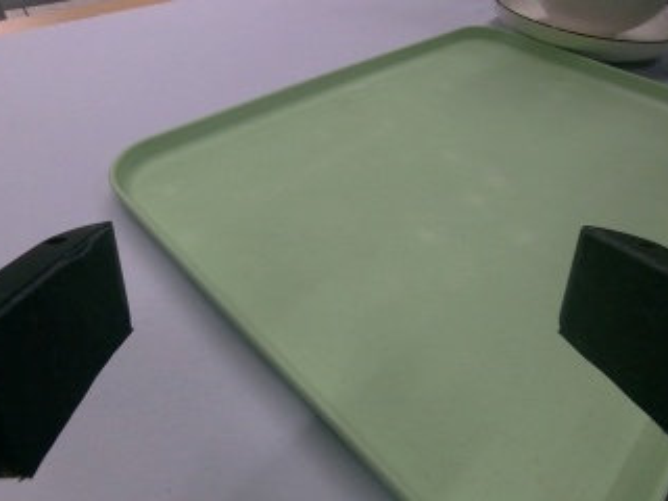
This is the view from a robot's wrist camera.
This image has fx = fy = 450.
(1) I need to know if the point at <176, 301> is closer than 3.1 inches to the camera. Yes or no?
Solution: no
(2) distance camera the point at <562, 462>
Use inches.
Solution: 6.1
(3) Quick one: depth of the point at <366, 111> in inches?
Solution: 12.3
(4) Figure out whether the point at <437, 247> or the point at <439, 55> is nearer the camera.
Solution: point at <437, 247>
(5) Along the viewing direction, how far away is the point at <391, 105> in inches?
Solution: 12.6
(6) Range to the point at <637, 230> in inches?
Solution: 9.7
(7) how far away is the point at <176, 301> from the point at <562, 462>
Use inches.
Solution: 6.1
